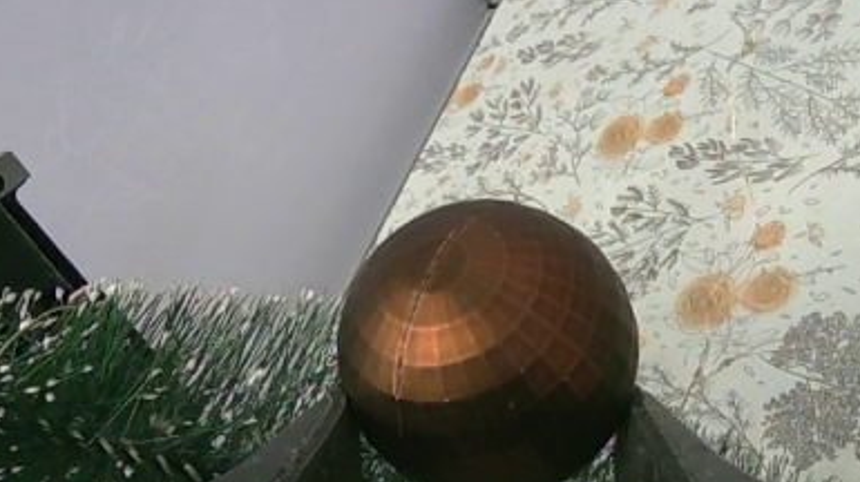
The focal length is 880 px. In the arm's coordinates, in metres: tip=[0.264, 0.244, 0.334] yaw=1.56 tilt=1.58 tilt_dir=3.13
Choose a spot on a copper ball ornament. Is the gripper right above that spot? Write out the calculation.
Copper ball ornament: pixel (488, 344)
Going straight down, the gripper lands at: (483, 418)
Error right in the image ≈ 0.020 m
Error up in the image ≈ -0.009 m (measured parallel to the ground, though from here the point appears above the landing spot)
Image right, in the arm's axes = (cos(yaw), sin(yaw)) = (cos(1.56), sin(1.56)) = (0.011, 1.000)
Image up, in the arm's axes = (-sin(yaw), cos(yaw)) = (-1.000, 0.011)
Move = error right * image right + error up * image up = 0.020 * (0.011, 1.000) + (-0.009) * (-1.000, 0.011) = (0.009, 0.020) m
Target = tip + move = (0.264, 0.244) + (0.009, 0.020) = (0.273, 0.264) m
Length of the move = sqrt(0.009^2 + 0.020^2) = 0.022 m
Lined up (within 0.02 m)? 0.022 >= 0.02, so no
